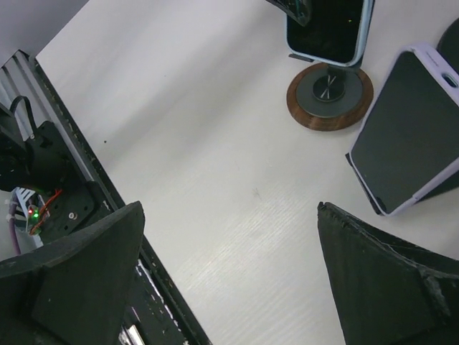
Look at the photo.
If the image gets a direction arrow showing which way the gripper must move to reach the purple phone, does it point left or right? Right.
To push the purple phone toward the gripper, which side of it should your hand go on, right or left, as seen from the camera? Right.
